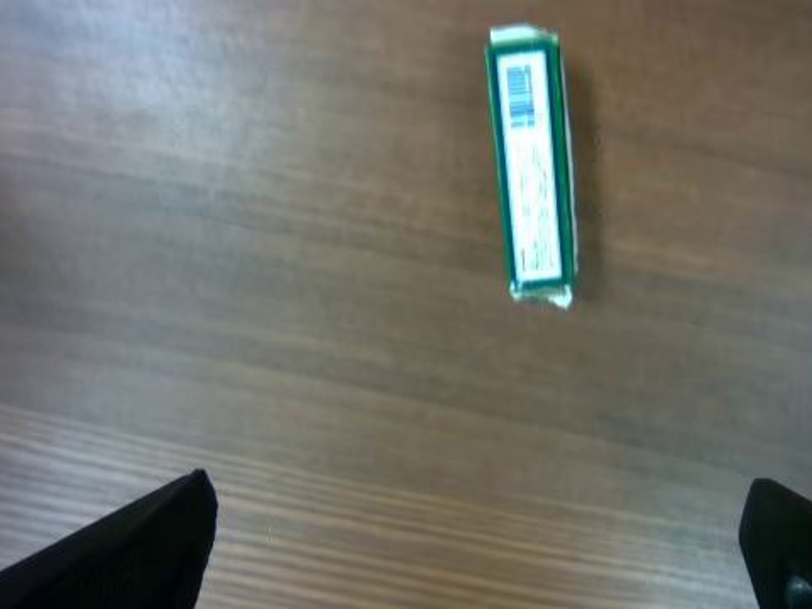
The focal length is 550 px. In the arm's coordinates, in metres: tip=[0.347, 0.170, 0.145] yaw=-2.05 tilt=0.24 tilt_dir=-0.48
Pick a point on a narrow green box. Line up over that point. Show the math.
Narrow green box: at (526, 75)
Where the gripper would land: (480, 314)
Gap right in the image ≈ 0.016 m
Gap up in the image ≈ 0.095 m
Image right, in the arm's axes = (cos(yaw), sin(yaw)) = (cos(-2.05), sin(-2.05)) = (-0.461, -0.887)
Image up, in the arm's axes = (-sin(yaw), cos(yaw)) = (0.887, -0.461)
Move = gap right × image right + gap up × image up = 0.016 × (-0.461, -0.887) + 0.095 × (0.887, -0.461) = (0.077, -0.058) m
New position = tip + move = (0.347, 0.170) + (0.077, -0.058) = (0.424, 0.112) m
Distance to move = √(0.077² + (-0.058)²) = 0.096 m
Lined up to begin with (within 0.02 m)? 0.096 ≥ 0.02, so no
